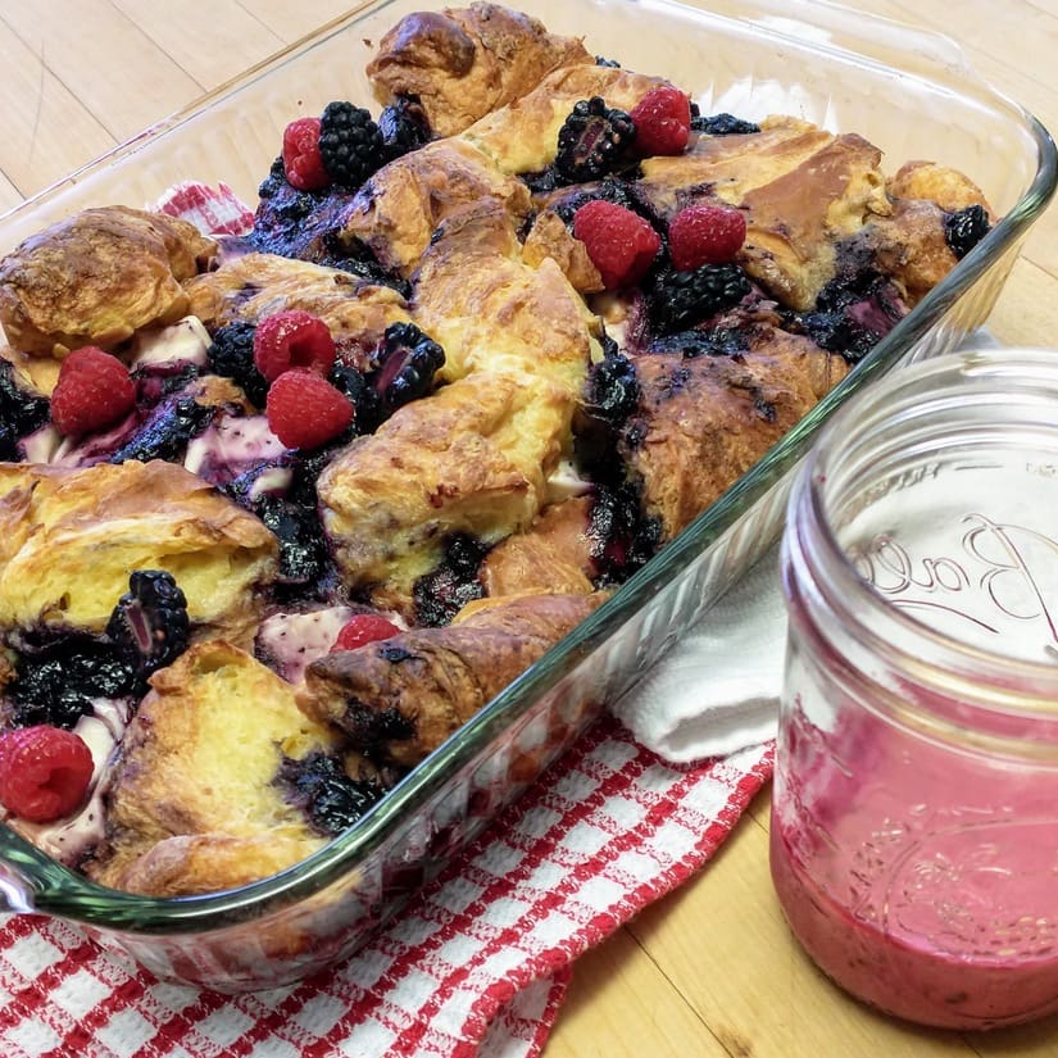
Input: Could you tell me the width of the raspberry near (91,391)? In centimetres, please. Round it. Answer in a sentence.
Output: The estimated width of the raspberry near (91,391) is 2 centimetres.
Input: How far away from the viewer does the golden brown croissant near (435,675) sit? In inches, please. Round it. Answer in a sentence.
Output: The camera is separated from the golden brown croissant near (435,675) by 15 inches.
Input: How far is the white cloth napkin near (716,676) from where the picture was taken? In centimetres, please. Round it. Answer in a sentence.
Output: Seen from the camera, the white cloth napkin near (716,676) lies at a depth of 44 centimetres.
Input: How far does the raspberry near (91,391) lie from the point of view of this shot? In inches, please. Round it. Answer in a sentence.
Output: The raspberry near (91,391) sits 18 inches from the camera.
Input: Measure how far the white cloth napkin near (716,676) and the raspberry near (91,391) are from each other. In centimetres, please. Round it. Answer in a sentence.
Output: From the white cloth napkin near (716,676) to the raspberry near (91,391) it is 16 centimetres.
